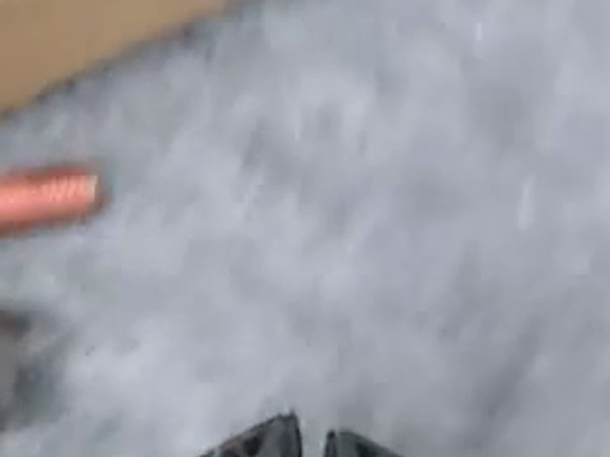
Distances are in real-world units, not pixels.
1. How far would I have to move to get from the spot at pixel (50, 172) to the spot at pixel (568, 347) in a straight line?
The distance is about 9.9cm.
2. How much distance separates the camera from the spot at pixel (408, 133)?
I'd estimate 19.9cm.
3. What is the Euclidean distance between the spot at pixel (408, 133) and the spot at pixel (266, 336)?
The distance is about 5.2cm.
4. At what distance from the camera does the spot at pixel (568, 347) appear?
Somewhere near 19.1cm.
